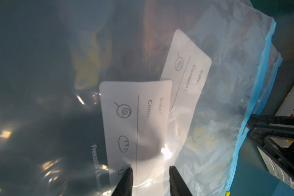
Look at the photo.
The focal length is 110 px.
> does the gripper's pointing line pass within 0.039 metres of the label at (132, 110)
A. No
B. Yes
A. No
